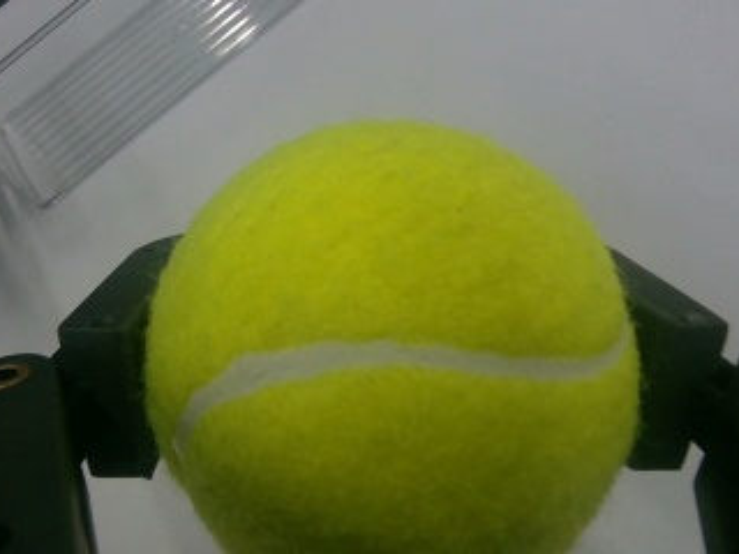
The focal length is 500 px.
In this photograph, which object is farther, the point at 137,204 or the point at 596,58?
the point at 137,204

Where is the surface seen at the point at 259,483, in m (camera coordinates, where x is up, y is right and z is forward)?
(-0.024, -0.013, 0.057)

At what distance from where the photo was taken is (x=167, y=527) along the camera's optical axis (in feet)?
0.621

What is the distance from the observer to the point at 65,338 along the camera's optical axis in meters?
0.068

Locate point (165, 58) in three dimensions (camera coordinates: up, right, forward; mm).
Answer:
(132, -124, 294)

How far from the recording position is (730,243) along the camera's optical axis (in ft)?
0.615

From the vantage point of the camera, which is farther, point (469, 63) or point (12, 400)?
point (469, 63)

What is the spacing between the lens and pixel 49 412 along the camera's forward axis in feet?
0.199

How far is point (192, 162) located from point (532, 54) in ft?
0.579

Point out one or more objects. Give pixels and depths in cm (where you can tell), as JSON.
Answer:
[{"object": "long clear plastic tray", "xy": [61, 88]}, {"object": "yellow-green tennis ball", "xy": [393, 347], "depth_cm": 5.6}]

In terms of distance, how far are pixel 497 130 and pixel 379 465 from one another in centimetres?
20.0

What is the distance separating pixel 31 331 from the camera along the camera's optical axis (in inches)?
9.52

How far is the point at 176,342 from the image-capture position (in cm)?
6.3

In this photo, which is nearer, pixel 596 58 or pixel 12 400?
pixel 12 400

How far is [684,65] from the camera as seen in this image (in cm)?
22.0

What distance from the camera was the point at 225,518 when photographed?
61 millimetres

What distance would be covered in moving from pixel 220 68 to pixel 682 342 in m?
0.277

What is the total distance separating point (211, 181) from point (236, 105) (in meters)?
0.049
